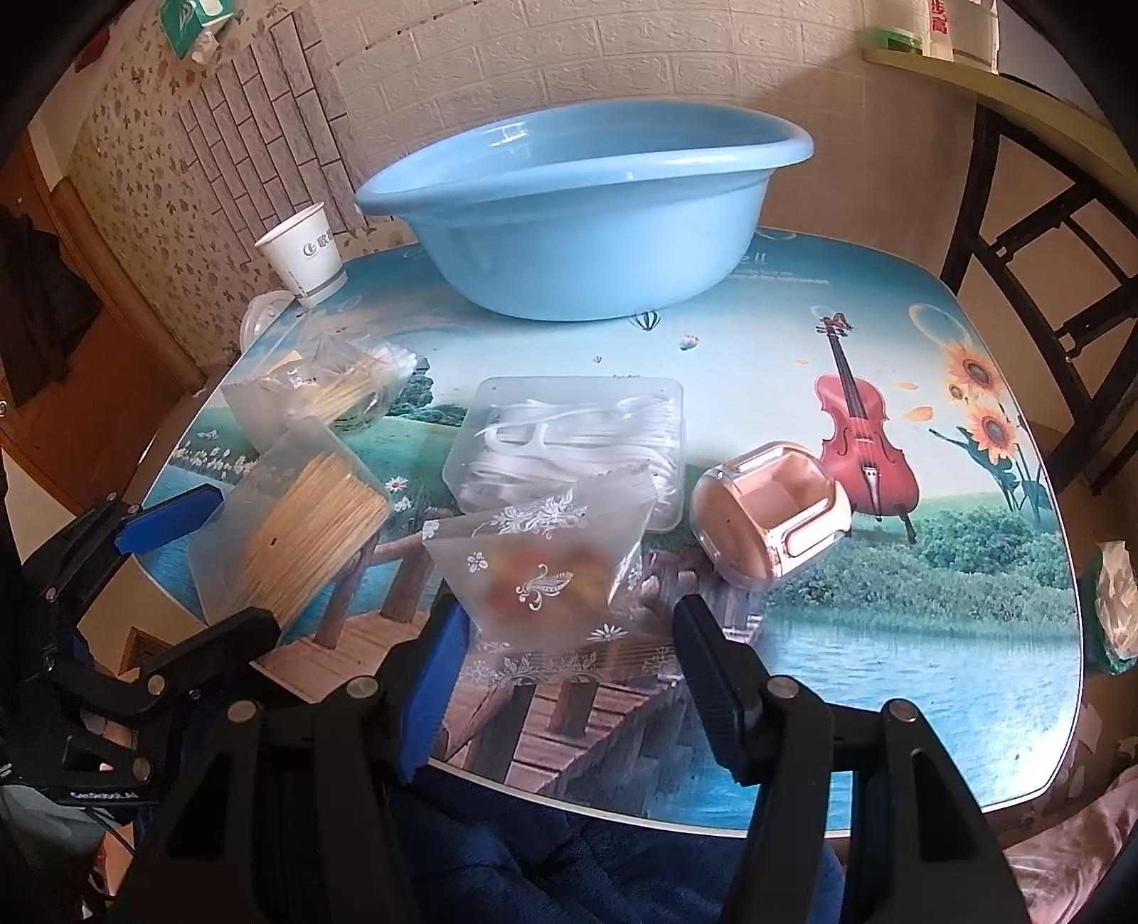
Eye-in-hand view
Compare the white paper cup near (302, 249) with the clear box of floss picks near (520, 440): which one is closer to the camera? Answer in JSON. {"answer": "clear box of floss picks"}
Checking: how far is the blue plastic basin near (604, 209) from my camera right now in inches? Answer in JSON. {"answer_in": 5.4}
